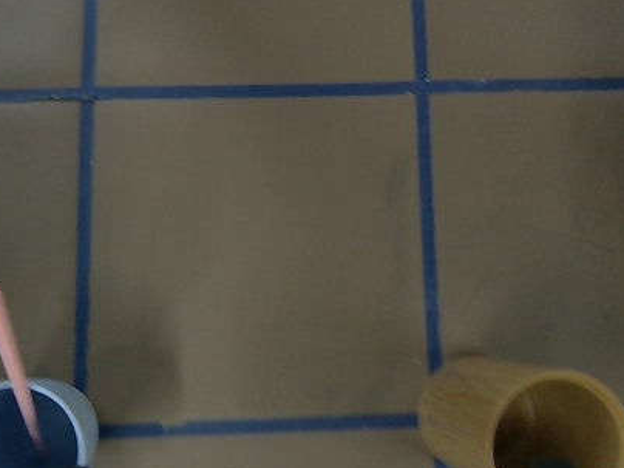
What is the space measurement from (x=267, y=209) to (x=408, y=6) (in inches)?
7.27

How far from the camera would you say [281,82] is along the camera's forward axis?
520 millimetres

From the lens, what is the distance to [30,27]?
502mm

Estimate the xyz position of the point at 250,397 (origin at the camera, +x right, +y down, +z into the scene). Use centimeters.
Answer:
(-4.2, 11.2, 49.4)

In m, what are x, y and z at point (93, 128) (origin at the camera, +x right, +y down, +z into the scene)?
(-0.155, -0.075, 0.500)

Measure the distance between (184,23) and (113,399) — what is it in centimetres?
27.2

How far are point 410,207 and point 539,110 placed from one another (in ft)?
0.399

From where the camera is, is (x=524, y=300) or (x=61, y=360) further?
(x=524, y=300)

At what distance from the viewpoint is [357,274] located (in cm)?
51.2

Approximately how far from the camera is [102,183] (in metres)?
0.497

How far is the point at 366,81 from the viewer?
52.7 centimetres

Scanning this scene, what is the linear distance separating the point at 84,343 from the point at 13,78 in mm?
196

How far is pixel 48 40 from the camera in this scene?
1.650 feet

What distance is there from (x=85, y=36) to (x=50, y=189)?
4.51 inches

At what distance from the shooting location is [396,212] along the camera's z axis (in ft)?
1.705

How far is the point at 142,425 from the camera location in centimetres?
48.4

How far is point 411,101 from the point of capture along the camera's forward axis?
1.737ft

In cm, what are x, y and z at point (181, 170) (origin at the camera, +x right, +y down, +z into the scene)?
(-9.3, -4.5, 50.4)

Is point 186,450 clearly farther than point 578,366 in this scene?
No

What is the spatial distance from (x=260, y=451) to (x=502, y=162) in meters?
0.267

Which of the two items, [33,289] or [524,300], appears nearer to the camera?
[33,289]
